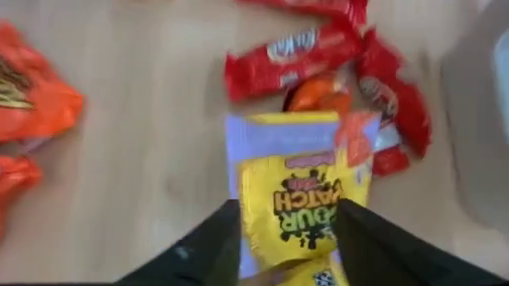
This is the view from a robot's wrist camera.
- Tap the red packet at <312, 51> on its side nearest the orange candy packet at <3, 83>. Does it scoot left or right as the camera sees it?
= right
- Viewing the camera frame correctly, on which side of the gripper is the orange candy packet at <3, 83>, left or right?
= left
